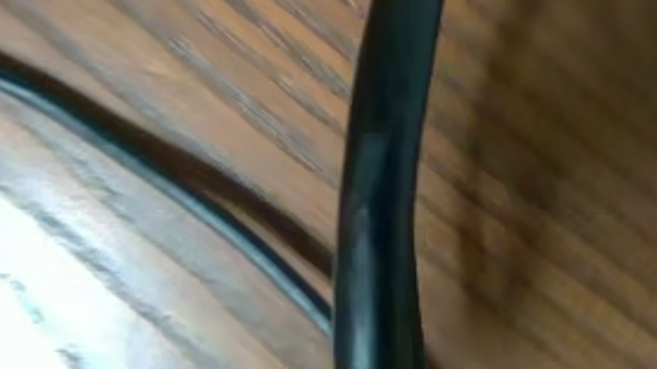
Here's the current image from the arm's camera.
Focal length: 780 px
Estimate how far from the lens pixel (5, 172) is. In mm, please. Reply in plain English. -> 147mm, roughly.
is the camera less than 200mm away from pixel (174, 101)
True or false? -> true
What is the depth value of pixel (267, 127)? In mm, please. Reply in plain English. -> Roughly 146mm.
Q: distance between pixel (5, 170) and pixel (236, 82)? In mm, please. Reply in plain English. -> About 47mm apart.
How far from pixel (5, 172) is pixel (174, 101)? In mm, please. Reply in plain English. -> Looks like 35mm.
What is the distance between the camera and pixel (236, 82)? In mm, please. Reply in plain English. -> Somewhere near 145mm.
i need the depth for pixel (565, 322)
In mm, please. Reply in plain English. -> Depth: 151mm.
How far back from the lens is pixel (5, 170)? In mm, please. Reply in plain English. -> Approximately 147mm.
